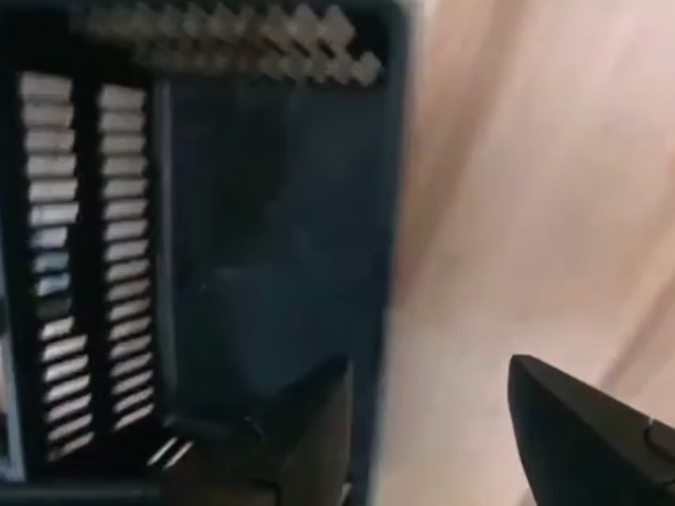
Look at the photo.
In the wrist camera image, pointing straight at the black basket seen at column 118, row 74 requires the gripper to move up.
Counting only the direction the gripper points, the black basket seen at column 118, row 74 is ahead of the jaw tips by 7.2 centimetres.
From the hand's current position, the black basket seen at column 118, row 74 is to the left.
